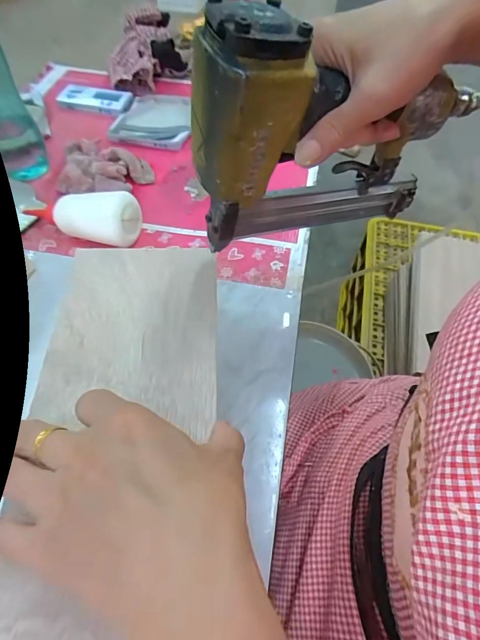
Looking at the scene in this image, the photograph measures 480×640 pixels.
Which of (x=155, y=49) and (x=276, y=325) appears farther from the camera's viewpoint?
(x=155, y=49)

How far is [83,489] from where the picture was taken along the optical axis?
0.173 metres

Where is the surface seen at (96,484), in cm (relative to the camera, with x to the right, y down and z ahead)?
(-6.4, 7.3, 17.1)

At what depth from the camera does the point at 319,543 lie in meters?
0.303

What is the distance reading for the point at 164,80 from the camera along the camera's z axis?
0.760 meters

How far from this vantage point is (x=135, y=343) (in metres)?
0.289

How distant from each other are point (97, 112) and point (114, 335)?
1.839ft

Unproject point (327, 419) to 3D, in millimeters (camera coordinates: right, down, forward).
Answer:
(90, 102, 393)

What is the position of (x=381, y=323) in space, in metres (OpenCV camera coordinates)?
(0.327, 0.009, 0.888)

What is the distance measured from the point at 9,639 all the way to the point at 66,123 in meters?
0.727

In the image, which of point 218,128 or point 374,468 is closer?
point 218,128

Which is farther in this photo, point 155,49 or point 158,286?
point 155,49

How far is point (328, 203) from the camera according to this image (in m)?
0.338

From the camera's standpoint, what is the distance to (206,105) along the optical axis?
222mm

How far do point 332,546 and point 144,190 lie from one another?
0.497 meters

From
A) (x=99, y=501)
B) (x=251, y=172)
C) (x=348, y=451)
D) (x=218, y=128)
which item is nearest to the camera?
(x=99, y=501)

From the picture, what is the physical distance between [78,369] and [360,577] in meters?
0.244

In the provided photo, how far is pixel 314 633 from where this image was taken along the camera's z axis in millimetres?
272

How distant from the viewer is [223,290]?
0.437m

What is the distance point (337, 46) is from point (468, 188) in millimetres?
1766

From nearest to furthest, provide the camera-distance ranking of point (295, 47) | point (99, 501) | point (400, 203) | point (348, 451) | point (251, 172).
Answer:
1. point (99, 501)
2. point (295, 47)
3. point (251, 172)
4. point (348, 451)
5. point (400, 203)

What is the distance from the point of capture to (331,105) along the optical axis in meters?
0.247
